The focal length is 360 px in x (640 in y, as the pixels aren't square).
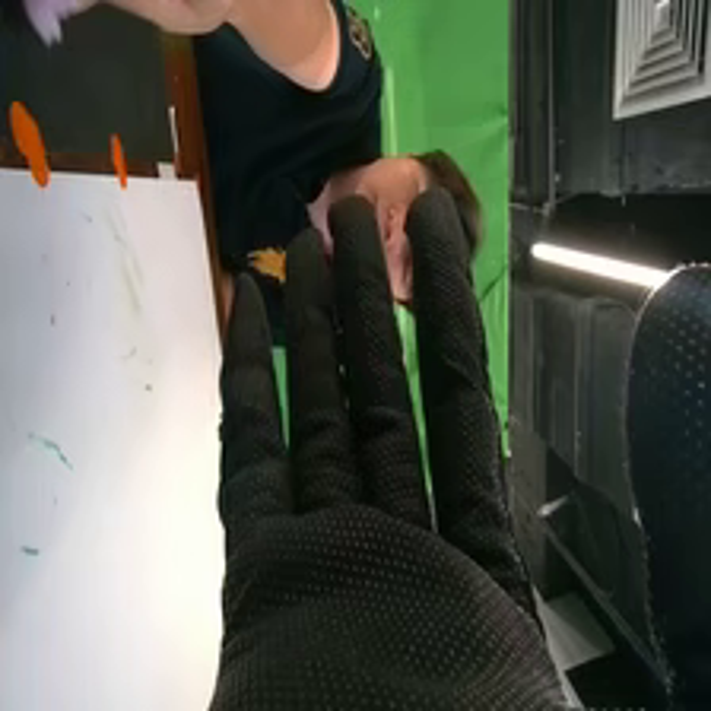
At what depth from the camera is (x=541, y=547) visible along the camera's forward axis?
116.00 inches

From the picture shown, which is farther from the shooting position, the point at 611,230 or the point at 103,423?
the point at 611,230

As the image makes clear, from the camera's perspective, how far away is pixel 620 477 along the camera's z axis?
222.1cm

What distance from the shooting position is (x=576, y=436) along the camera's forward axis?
8.221 feet

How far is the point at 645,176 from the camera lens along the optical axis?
1.933 metres

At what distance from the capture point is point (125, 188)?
9.61 inches

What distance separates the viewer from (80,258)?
0.191 m

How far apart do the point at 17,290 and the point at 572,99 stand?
2.784m

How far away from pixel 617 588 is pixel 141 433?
3.058m

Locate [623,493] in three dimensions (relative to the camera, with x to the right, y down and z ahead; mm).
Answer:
(1653, 492, 2220)

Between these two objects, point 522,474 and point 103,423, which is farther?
point 522,474

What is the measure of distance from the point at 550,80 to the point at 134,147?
2788 millimetres

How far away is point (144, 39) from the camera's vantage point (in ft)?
0.982

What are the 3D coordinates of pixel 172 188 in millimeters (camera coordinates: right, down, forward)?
(-174, -87, 333)

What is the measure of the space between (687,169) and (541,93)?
0.984 meters

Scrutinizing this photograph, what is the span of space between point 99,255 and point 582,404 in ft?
9.127

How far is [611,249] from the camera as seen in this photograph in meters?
2.177

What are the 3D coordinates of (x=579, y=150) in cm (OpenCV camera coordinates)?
(141.9, -73.5, 229.3)

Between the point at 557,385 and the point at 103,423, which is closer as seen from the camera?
the point at 103,423

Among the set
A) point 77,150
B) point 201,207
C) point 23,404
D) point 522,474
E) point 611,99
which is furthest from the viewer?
point 522,474

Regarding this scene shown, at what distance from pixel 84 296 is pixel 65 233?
0.067 feet

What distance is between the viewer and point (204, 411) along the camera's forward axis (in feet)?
1.203

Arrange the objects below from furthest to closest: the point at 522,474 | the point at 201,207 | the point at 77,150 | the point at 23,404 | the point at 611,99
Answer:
the point at 522,474
the point at 611,99
the point at 201,207
the point at 77,150
the point at 23,404
